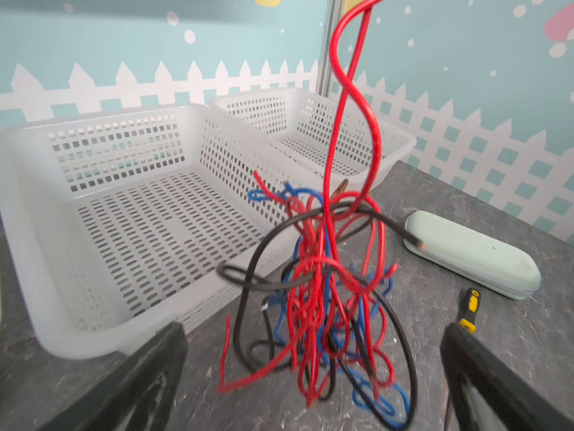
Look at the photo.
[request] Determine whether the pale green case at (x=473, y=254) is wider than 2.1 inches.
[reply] yep
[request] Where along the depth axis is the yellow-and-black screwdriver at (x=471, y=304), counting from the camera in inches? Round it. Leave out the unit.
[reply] 13
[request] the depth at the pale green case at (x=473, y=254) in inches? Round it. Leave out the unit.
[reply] 14
